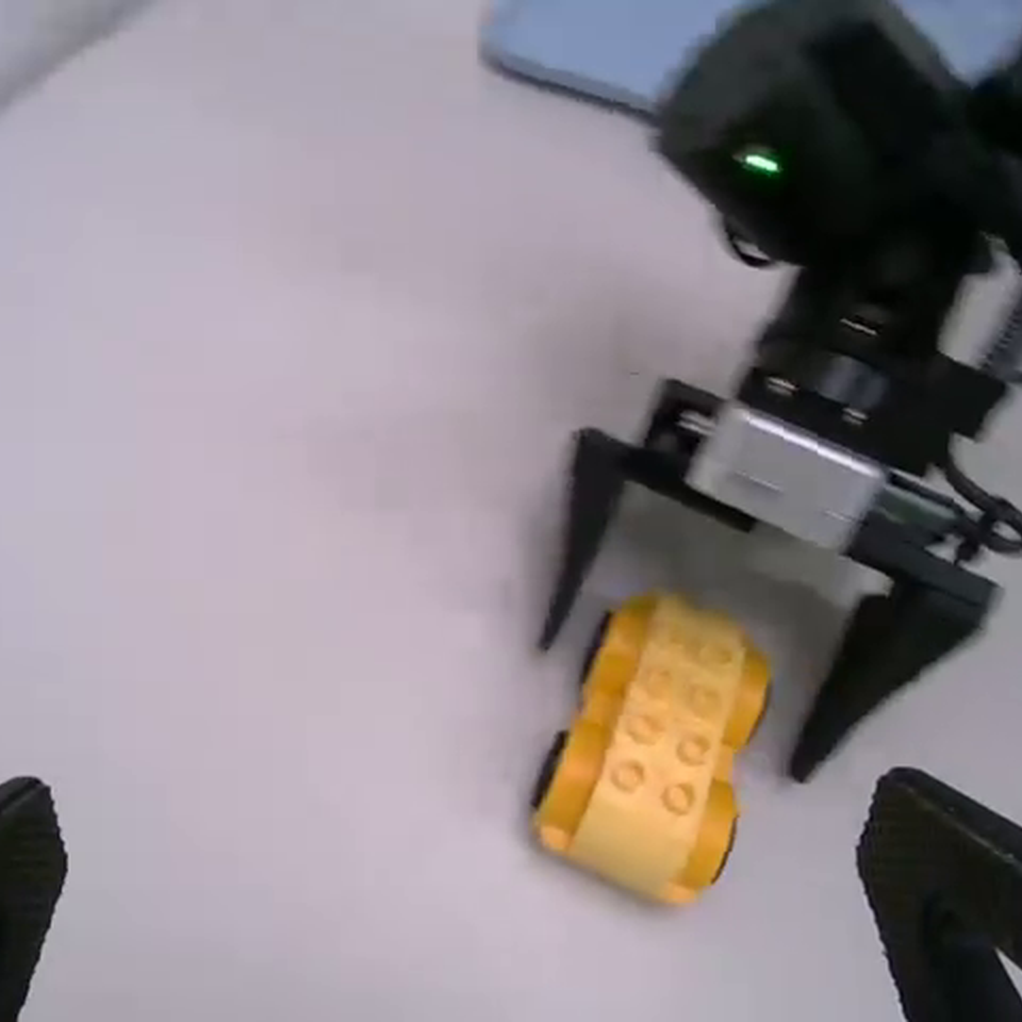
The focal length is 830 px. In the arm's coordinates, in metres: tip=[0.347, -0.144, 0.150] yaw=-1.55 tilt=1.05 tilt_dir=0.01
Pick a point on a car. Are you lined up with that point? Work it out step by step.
Car: at (650, 735)
Going straight down, the gripper lands at: (446, 976)
Offset right in the picture ~ 0.061 m
Offset up in the picture ~ 0.063 m
Picture right, in the arm's axes = (cos(yaw), sin(yaw)) = (cos(-1.55), sin(-1.55)) = (0.021, -1.000)
Picture up, in the arm's axes = (-sin(yaw), cos(yaw)) = (1.000, 0.021)
Move = offset right * picture right + offset up * picture up = 0.061 * (0.021, -1.000) + 0.063 * (1.000, 0.021) = (0.064, -0.060) m
New position = tip + move = (0.347, -0.144) + (0.064, -0.060) = (0.411, -0.204) m
Length of the move = sqrt(0.064**2 + (-0.060)**2) = 0.088 m
Lined up (within 0.02 m)? 0.088 >= 0.02, so no
